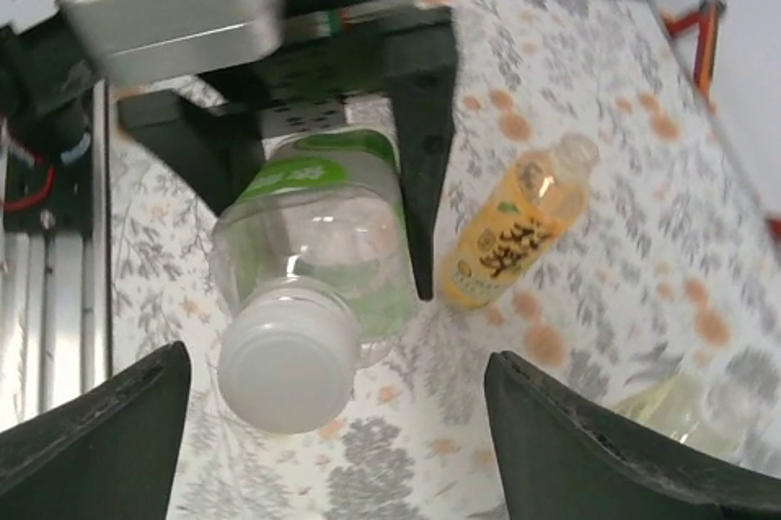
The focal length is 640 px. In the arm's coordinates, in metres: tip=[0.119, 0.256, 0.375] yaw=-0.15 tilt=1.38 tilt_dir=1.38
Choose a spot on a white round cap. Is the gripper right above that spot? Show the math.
White round cap: at (286, 369)
Going straight down, the gripper lands at: (335, 365)
Error right in the image ~ -0.012 m
Error up in the image ~ -0.002 m
Image right, in the arm's axes = (cos(yaw), sin(yaw)) = (cos(-0.15), sin(-0.15)) = (0.989, -0.149)
Image up, in the arm's axes = (-sin(yaw), cos(yaw)) = (0.149, 0.989)
Move = error right * image right + error up * image up = -0.012 * (0.989, -0.149) + (-0.002) * (0.149, 0.989) = (-0.012, 0.000) m
Goal = tip + move = (0.119, 0.256) + (-0.012, 0.000) = (0.107, 0.256) m
Distance to move = sqrt((-0.012)**2 + 0.000**2) = 0.012 m
Lined up (within 0.02 m)? 0.012 < 0.02, so yes
